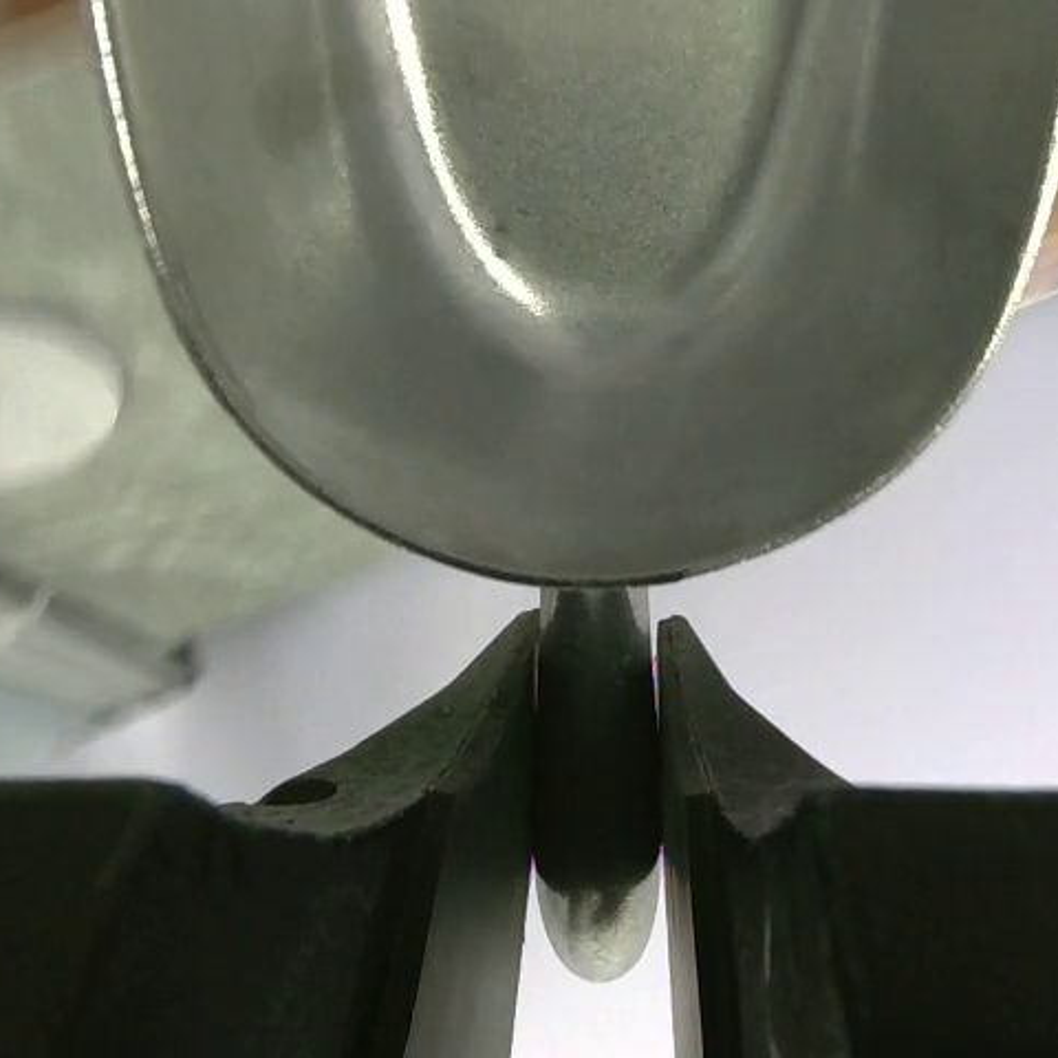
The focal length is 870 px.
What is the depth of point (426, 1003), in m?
0.068
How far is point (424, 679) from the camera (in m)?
0.526
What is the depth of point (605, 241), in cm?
10.8
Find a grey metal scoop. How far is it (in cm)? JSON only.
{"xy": [587, 292], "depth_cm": 11.1}
